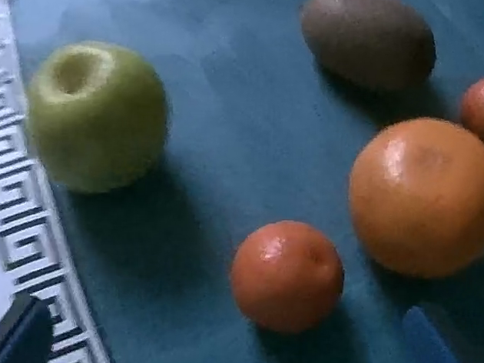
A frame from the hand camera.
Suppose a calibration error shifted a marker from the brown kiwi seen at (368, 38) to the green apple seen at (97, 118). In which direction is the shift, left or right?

Left.

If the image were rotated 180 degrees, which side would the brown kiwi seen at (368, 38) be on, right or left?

Left.

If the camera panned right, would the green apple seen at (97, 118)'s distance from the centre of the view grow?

Yes.

